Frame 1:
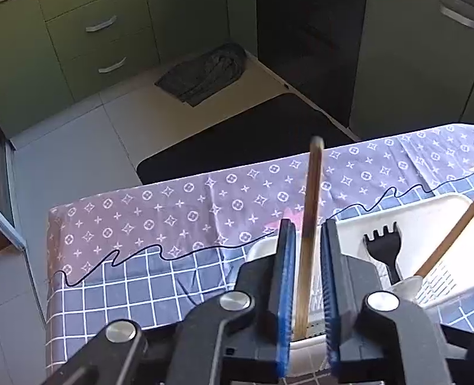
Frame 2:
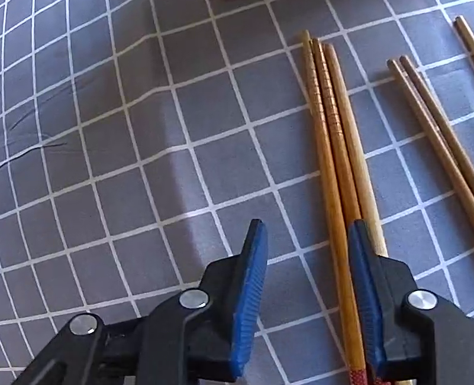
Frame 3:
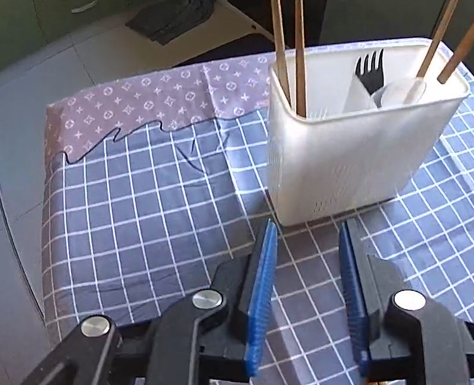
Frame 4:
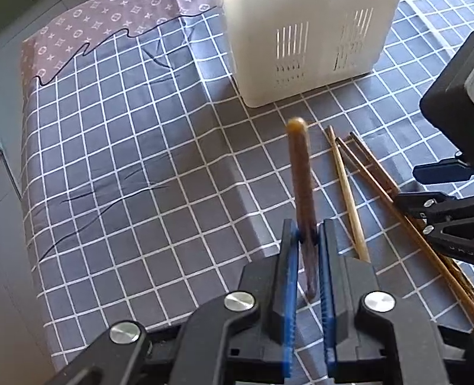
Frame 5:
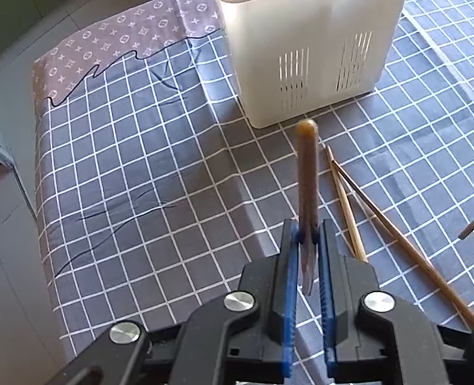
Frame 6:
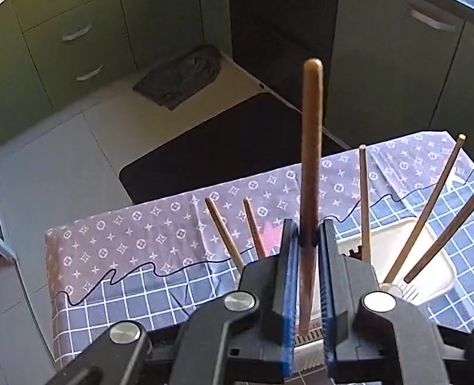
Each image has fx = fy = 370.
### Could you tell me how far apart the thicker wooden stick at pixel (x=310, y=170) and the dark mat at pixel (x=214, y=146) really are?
In the real scene, the thicker wooden stick at pixel (x=310, y=170) and the dark mat at pixel (x=214, y=146) are separated by 1.39 m, point to point.

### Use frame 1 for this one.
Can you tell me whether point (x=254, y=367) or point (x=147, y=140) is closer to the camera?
Looking at point (x=254, y=367) and point (x=147, y=140), the camera sits closer to point (x=254, y=367).

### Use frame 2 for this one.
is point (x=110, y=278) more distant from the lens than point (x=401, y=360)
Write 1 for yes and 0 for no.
1

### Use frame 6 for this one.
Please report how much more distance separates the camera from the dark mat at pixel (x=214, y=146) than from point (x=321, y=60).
The camera's distance to the dark mat at pixel (x=214, y=146) is greater than its distance to point (x=321, y=60) by 0.33 m.

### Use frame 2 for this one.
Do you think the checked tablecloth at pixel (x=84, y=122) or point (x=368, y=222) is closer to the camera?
Between the checked tablecloth at pixel (x=84, y=122) and point (x=368, y=222), the one closer to the camera is point (x=368, y=222).

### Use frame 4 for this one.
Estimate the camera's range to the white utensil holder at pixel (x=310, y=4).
From the lens, the white utensil holder at pixel (x=310, y=4) is about 0.21 m away.

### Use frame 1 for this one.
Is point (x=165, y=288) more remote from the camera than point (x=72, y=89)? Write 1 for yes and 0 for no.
0

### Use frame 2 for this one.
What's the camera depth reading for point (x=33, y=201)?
In camera coordinates, point (x=33, y=201) has a depth of 0.17 m.

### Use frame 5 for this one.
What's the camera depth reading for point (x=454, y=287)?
The depth of point (x=454, y=287) is 0.26 m.

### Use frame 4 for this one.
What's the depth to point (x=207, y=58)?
The camera is separated from point (x=207, y=58) by 0.35 m.

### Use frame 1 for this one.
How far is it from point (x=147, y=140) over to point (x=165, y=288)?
Point (x=147, y=140) and point (x=165, y=288) sit about 1.27 m from each other.

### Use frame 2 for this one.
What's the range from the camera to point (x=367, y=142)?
Measured from the camera, point (x=367, y=142) is 0.14 m away.

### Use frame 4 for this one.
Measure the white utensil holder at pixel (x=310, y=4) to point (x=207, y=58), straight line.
A straight line from the white utensil holder at pixel (x=310, y=4) to point (x=207, y=58) would be 0.15 m long.

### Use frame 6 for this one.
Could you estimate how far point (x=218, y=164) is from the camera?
Point (x=218, y=164) is at a depth of 1.44 m.

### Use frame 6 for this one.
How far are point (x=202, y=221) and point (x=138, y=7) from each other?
Point (x=202, y=221) and point (x=138, y=7) sit about 1.43 m from each other.

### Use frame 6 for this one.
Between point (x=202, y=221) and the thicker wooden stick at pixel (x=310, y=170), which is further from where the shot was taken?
Ranking the thicker wooden stick at pixel (x=310, y=170) and point (x=202, y=221) by depth, the farther comes out as point (x=202, y=221).

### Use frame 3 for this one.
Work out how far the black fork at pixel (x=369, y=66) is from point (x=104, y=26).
Point (x=104, y=26) lies at a distance from the black fork at pixel (x=369, y=66) of about 1.76 m.

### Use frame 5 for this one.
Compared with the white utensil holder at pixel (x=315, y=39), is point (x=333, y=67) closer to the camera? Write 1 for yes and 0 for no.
0

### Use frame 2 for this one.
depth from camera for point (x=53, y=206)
From the lens, point (x=53, y=206) is about 0.16 m away.

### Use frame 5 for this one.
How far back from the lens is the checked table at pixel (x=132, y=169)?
The checked table at pixel (x=132, y=169) lies at roughly 0.34 m from the camera.

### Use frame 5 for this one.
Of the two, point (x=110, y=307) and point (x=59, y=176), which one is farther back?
Looking at point (x=110, y=307) and point (x=59, y=176), the one further back is point (x=59, y=176).

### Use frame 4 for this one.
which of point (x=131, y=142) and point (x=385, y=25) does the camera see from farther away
Checking point (x=131, y=142) against point (x=385, y=25), the farther from the camera turns out to be point (x=131, y=142).

